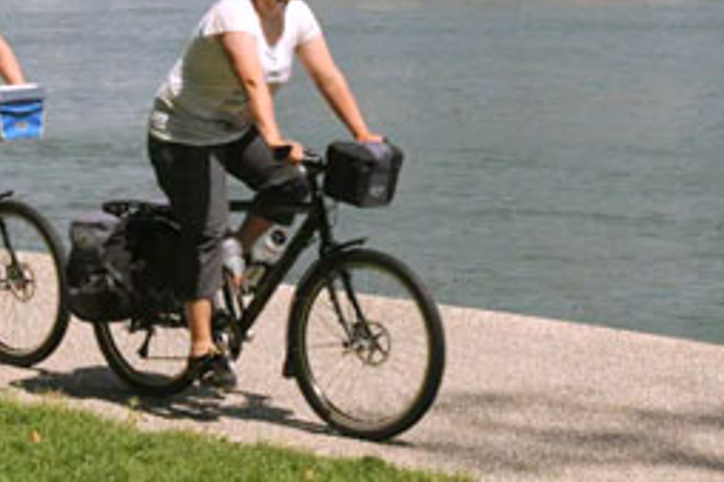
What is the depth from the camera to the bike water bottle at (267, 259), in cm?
674.6
